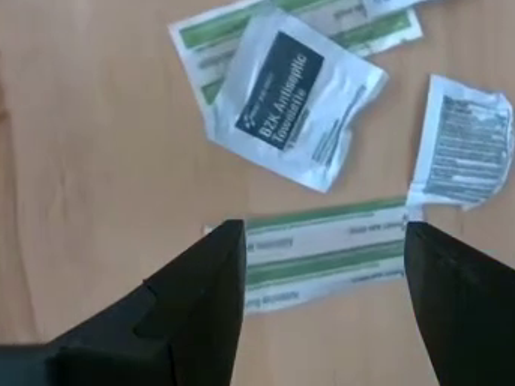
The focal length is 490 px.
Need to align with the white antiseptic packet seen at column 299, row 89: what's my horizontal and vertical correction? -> Left 6 millimeters / up 21 millimeters
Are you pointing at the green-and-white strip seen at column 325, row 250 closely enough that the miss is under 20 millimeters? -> No
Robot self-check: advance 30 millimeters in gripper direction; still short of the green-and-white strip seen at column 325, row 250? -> Yes
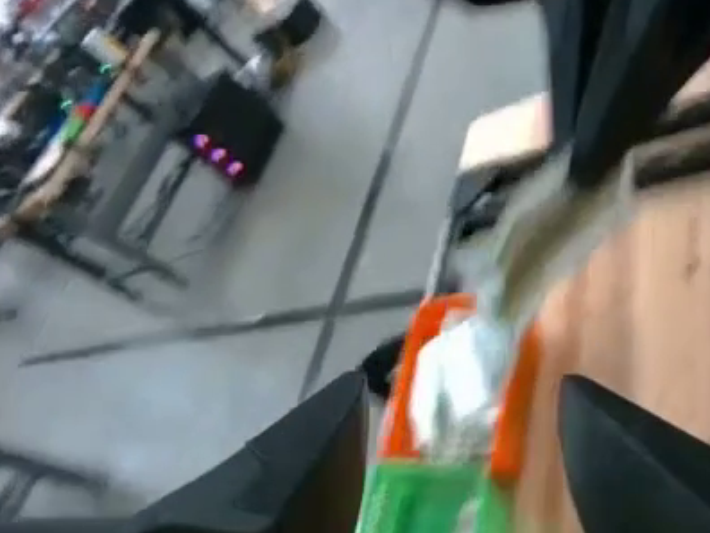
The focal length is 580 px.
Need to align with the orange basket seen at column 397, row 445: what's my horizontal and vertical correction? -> Left 33 millimeters / down 218 millimeters
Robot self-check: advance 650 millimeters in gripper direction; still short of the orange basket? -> No
